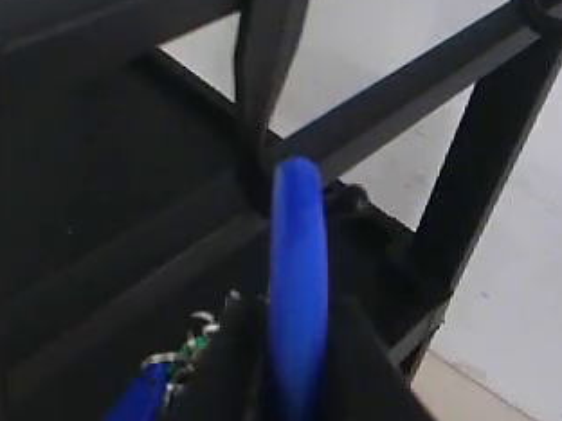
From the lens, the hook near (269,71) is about 13.2 centimeters away.
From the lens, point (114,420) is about 30.1 centimeters away.
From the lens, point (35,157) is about 38.3 centimeters away.
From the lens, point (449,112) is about 46.3 centimeters away.
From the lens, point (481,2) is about 41.5 centimeters away.
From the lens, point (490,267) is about 50.6 centimeters away.
